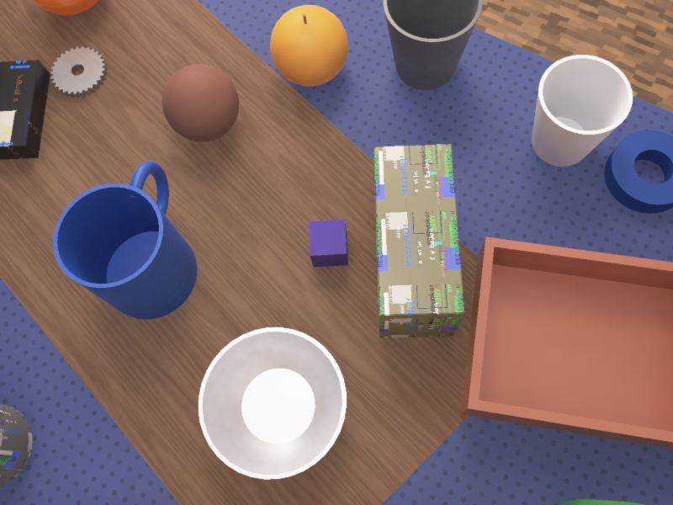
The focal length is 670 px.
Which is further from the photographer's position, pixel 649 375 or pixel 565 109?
pixel 565 109

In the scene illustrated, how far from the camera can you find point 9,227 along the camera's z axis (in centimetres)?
59.7

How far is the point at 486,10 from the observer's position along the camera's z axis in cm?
159.4

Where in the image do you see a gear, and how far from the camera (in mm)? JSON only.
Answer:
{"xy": [82, 81], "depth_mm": 634}

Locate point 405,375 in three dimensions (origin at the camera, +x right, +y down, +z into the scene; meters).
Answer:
(0.055, 0.098, 0.533)

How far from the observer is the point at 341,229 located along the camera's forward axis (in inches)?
21.46

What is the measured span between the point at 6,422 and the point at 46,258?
149 mm

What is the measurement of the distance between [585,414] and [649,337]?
0.082 m

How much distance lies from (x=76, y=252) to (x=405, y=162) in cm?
26.2

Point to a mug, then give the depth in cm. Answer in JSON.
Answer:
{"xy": [124, 243], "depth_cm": 58.1}

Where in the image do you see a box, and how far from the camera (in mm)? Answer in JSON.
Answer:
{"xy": [417, 241], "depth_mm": 486}

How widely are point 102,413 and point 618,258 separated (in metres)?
0.423

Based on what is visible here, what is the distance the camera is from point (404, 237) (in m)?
0.488

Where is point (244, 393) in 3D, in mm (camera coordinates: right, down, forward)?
(-73, 112, 532)

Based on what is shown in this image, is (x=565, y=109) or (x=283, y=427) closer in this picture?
(x=283, y=427)

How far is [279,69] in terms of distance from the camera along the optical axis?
0.596 meters

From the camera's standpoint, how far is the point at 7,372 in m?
0.554

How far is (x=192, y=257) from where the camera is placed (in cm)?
56.1

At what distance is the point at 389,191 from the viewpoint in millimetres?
501

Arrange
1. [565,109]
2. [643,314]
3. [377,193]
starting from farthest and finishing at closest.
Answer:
[565,109]
[643,314]
[377,193]
